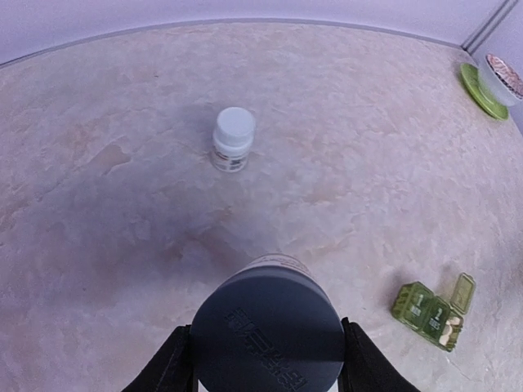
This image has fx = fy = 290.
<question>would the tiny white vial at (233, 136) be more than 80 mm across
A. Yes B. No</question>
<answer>B. No</answer>
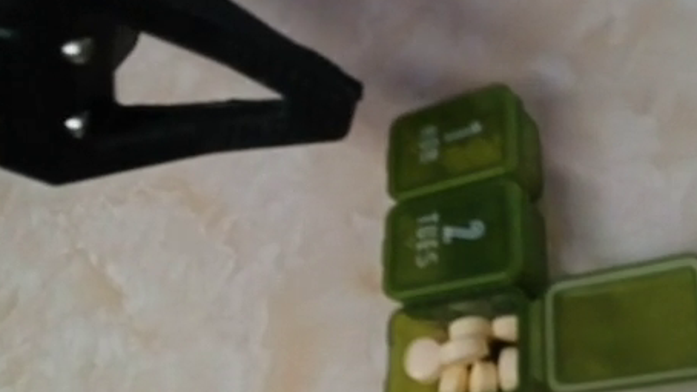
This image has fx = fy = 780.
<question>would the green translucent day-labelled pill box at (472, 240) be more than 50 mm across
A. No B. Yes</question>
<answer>A. No</answer>
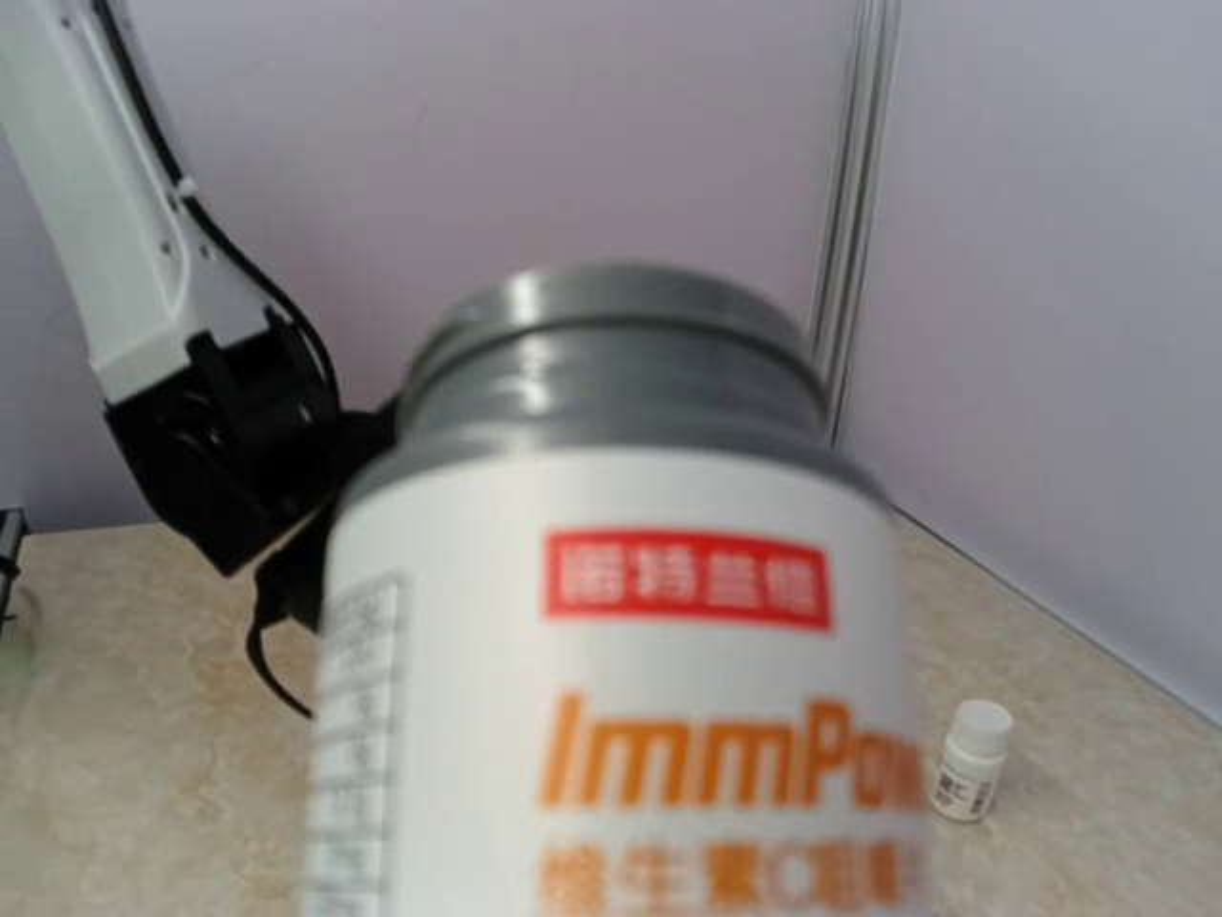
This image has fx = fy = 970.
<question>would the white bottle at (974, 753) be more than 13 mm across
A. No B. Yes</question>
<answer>B. Yes</answer>
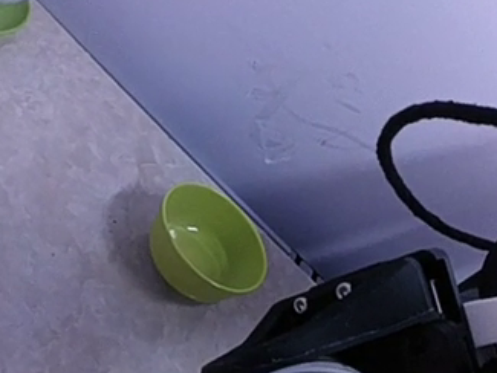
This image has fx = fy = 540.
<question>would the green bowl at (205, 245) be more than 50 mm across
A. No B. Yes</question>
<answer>B. Yes</answer>
